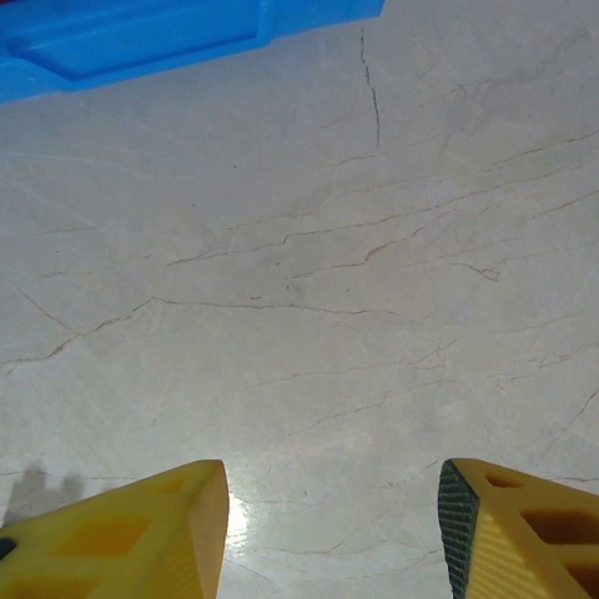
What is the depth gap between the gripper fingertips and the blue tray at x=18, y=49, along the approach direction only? 8.8cm
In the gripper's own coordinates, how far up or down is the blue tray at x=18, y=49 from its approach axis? Up by 7.6cm
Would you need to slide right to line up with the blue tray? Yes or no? No
